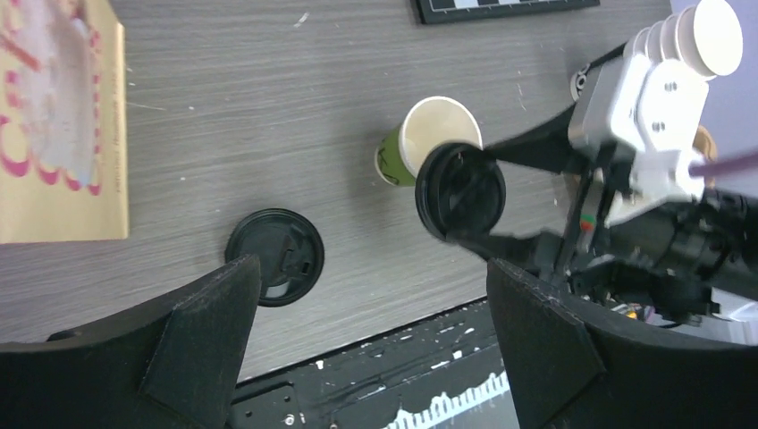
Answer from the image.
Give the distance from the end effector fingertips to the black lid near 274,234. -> Roughly 10.0 in
